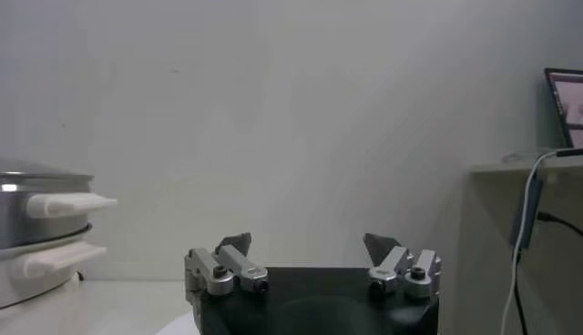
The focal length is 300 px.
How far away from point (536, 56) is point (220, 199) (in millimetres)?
873

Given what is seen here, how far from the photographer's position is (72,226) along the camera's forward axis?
0.352m

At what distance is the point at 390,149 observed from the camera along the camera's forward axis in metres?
0.718

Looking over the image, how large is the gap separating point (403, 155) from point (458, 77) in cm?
24.3

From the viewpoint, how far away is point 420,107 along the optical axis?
727 millimetres

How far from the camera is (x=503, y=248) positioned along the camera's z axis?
29.49 inches

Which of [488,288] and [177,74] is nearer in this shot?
[177,74]

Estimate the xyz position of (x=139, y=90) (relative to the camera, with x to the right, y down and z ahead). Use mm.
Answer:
(-344, -174, 658)

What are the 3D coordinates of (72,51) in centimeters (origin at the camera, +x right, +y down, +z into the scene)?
(-48.7, -25.7, 64.6)

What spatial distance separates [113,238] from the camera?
0.644 m

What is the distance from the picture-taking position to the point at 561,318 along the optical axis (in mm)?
679

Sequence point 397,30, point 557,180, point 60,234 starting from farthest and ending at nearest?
point 397,30 > point 557,180 > point 60,234

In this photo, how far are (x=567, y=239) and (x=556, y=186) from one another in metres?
0.166

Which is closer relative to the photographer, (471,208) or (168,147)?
(168,147)

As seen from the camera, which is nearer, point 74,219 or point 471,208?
point 74,219

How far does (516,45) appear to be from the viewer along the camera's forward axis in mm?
756

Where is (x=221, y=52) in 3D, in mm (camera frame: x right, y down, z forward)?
(-166, -265, 676)

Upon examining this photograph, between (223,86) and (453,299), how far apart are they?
756 mm

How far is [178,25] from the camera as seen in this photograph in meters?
0.669

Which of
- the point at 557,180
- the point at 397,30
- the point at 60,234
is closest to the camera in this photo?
the point at 60,234

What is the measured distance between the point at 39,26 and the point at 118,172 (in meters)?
0.358

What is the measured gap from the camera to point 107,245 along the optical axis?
64.3cm

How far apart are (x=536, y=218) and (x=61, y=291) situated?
763 mm
